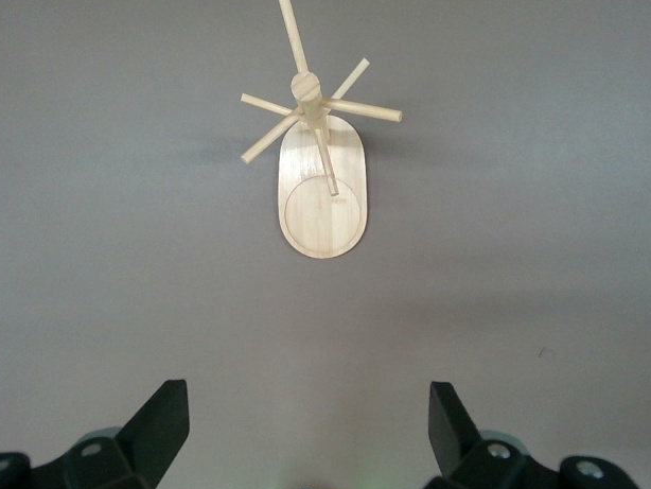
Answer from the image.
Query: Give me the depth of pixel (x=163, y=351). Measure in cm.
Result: 68.5 cm from the camera.
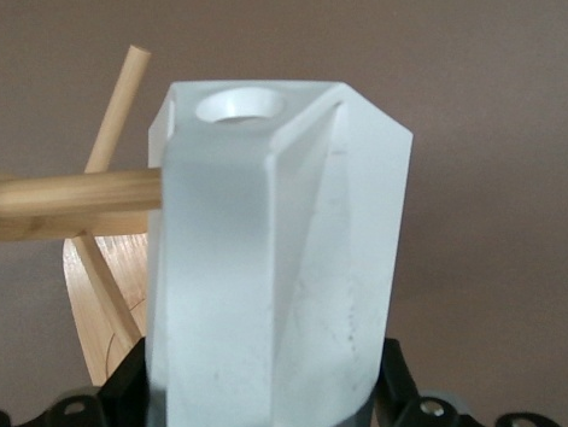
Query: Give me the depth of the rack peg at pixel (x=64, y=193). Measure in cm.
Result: 11.9 cm from the camera.
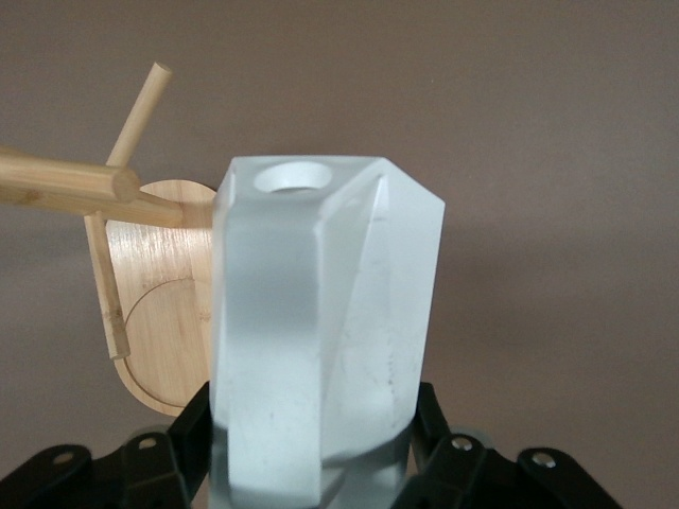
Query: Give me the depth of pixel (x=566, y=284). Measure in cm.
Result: 41.2 cm from the camera.
